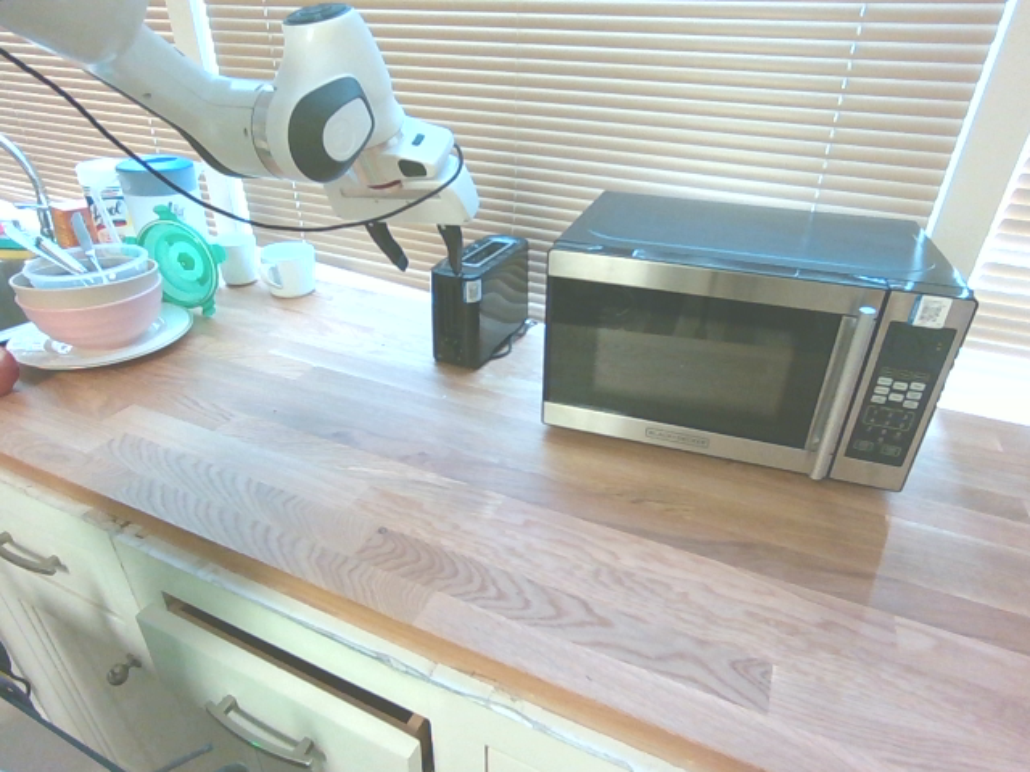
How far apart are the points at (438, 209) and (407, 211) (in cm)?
4.4
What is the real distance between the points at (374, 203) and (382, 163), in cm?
9.4
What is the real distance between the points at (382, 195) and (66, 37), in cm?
37.6
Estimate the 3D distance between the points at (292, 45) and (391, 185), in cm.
18.0
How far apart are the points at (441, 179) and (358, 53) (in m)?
0.147
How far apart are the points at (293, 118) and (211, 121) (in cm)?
10.3
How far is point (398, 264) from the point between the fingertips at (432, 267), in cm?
4.7
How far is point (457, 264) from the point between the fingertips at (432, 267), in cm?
5.4
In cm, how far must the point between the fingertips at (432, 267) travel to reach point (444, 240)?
7.7
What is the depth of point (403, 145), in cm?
69.5
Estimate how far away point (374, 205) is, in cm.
78.5
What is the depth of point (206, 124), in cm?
61.7
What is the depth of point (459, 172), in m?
0.721
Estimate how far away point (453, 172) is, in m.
0.715
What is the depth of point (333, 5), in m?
0.596
